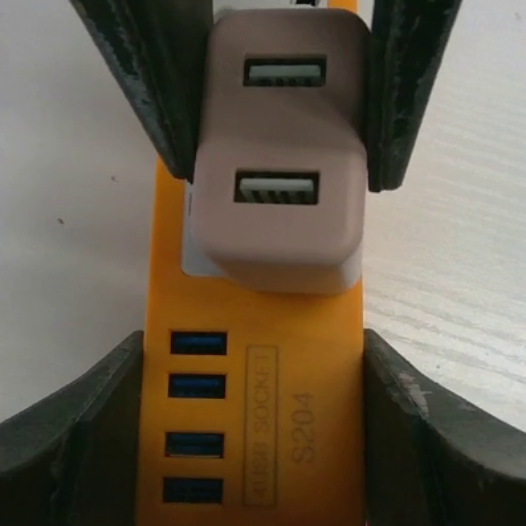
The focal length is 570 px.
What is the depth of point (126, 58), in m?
0.071
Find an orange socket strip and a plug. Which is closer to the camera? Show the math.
Orange socket strip: at (314, 480), depth ≈ 11.8 cm
Plug: at (280, 203), depth ≈ 8.6 cm
Compare the depths: 8.6 < 11.8
Closer to the camera: plug
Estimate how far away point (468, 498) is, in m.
0.067
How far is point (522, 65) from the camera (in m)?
0.184
